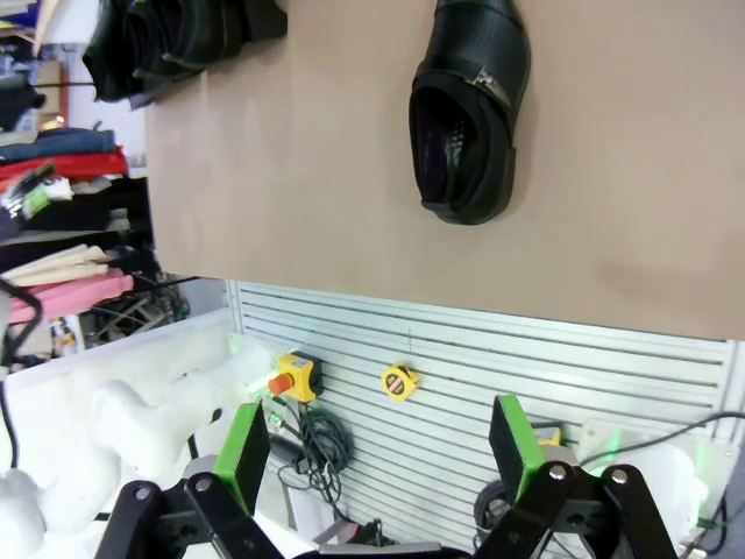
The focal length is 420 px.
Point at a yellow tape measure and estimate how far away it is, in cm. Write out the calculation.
Pixel: (399, 381)
Edges: (387, 369), (410, 392)
Apparent span = sqrt((410 - 387)**2 + (392 - 369)**2) = 33 px
Real span ~ 5.5 cm
Depth = focal length * real span / apparent span = 420 * 5.5 / 33 = 70.0 cm
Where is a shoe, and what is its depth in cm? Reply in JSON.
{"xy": [474, 70], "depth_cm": 31.4}
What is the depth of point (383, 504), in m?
0.84
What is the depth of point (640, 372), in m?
0.47
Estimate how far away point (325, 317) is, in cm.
80.3
